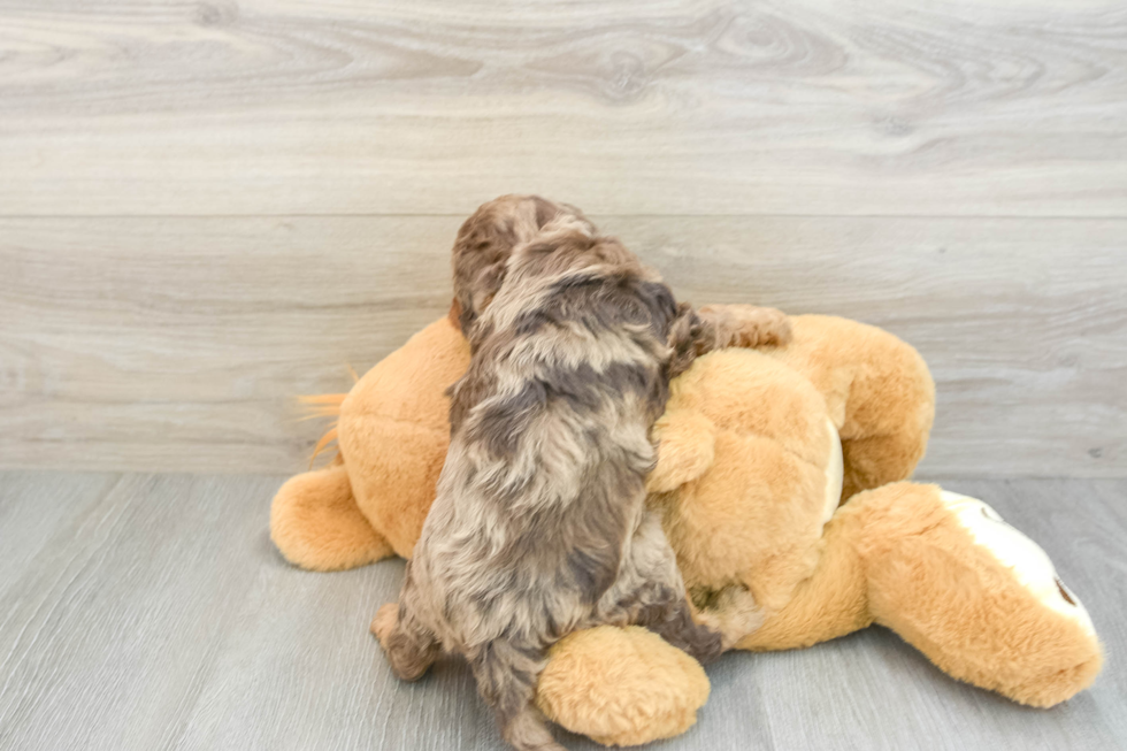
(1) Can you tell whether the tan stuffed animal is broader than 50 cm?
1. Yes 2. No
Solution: 2
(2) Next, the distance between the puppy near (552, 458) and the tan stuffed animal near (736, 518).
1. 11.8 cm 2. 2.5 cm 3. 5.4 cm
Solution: 1
